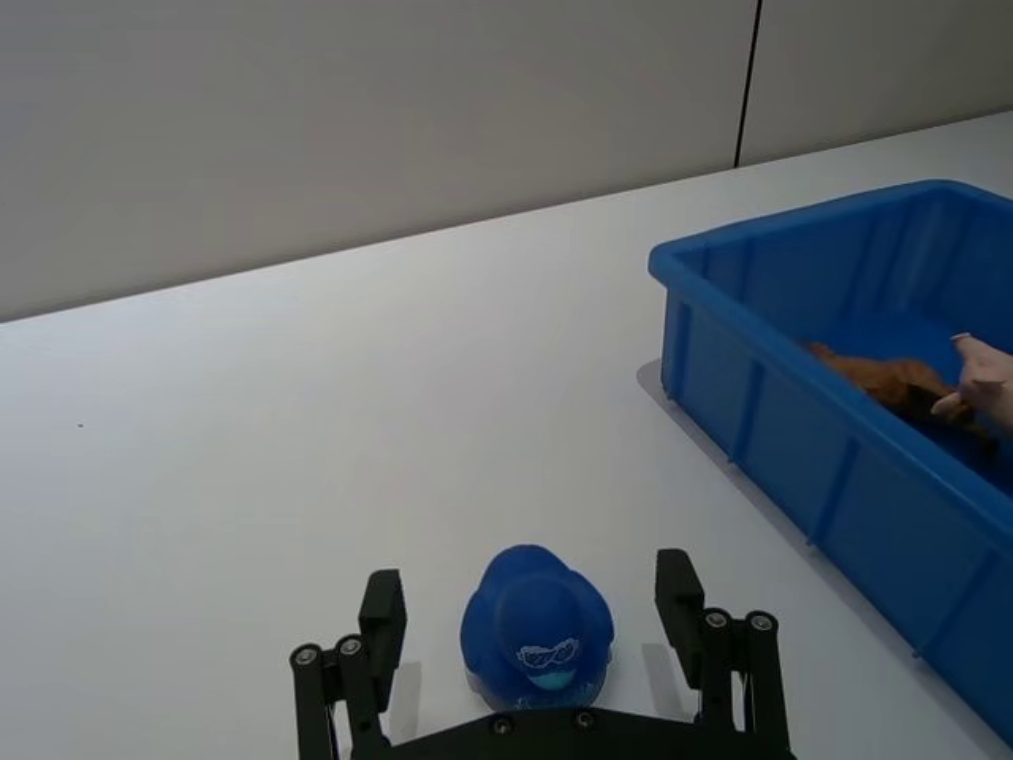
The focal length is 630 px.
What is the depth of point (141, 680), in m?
0.20
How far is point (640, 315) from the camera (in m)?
0.36
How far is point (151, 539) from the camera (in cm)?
24.6
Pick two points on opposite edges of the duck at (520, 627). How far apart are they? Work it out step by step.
Actual span ≈ 4.5 cm
Edges: (461, 627), (613, 627)
Span in pixels = 613 - 461 = 152 px
